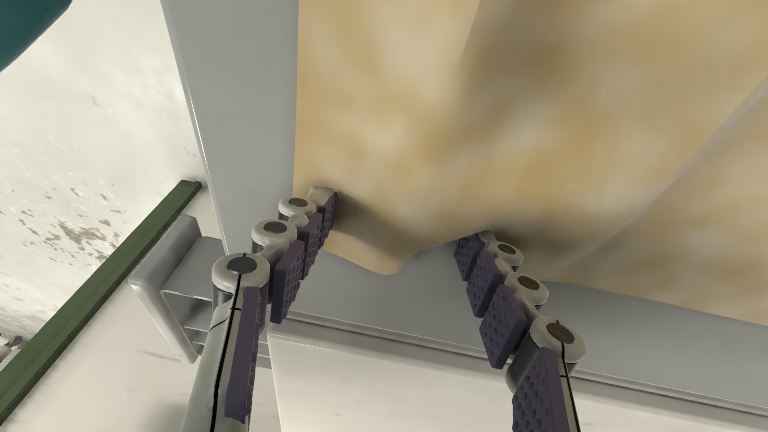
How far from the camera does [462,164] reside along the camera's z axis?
126mm

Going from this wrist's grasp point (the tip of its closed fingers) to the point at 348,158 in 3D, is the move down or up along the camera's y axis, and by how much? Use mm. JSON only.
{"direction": "up", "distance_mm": 36}

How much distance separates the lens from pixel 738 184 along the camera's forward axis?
0.426 ft

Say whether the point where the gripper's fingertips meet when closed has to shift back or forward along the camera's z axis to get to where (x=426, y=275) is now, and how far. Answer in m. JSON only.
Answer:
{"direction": "forward", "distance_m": 0.050}

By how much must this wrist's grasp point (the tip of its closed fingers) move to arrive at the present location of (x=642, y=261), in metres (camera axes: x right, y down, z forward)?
(0.128, 0.013, 0.017)

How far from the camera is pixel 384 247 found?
154 mm

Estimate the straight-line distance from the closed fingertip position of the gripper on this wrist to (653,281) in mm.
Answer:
146

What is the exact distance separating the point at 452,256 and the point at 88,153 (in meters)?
1.703

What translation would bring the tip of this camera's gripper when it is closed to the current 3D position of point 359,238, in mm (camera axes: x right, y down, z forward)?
(-19, 1, 14)

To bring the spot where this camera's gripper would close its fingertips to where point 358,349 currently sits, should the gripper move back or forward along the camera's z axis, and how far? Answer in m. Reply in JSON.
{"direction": "forward", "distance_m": 0.146}

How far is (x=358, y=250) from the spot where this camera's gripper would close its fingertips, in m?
0.028

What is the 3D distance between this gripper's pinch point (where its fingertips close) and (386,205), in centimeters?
1.8

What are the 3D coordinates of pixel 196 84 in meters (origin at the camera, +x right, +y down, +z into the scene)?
(-0.076, -0.053, 0.129)

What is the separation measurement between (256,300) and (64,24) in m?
1.412

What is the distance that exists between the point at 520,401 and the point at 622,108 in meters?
0.098

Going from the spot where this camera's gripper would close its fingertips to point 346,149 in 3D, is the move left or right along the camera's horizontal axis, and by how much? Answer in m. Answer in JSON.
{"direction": "left", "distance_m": 0.023}

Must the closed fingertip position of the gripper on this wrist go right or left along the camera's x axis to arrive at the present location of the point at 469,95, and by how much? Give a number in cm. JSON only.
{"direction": "right", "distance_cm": 2.1}

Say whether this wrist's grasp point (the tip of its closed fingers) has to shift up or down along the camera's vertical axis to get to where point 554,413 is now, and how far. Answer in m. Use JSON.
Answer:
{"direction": "down", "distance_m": 0.032}

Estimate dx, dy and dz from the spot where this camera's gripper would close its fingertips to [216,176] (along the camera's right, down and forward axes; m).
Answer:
(-0.092, -0.031, 0.014)

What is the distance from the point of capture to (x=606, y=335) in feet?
0.729
